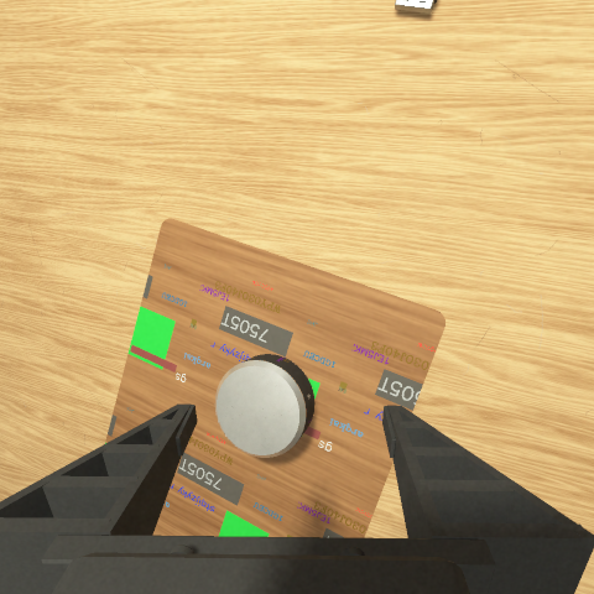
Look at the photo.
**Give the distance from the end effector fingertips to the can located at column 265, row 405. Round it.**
Approx. 19 cm

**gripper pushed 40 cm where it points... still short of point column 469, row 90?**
Nope

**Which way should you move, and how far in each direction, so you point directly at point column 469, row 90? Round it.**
Right by 13 cm, up by 13 cm

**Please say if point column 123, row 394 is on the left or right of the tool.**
Left

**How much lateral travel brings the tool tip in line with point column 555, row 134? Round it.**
Right by 18 cm

